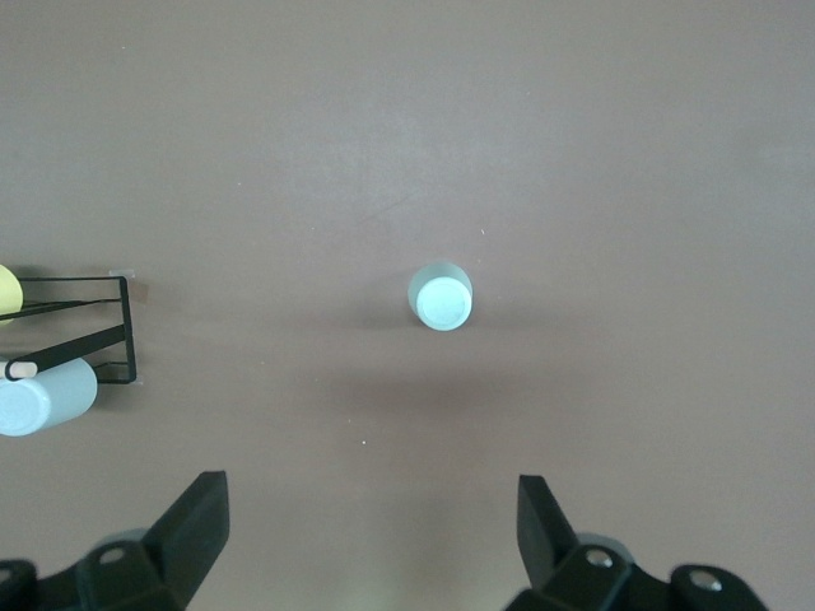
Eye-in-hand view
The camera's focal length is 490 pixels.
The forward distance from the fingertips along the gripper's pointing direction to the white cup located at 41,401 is 29.0 cm.
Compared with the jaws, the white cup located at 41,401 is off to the left.
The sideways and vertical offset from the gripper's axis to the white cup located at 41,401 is 33.2 cm to the left and 6.2 cm down.
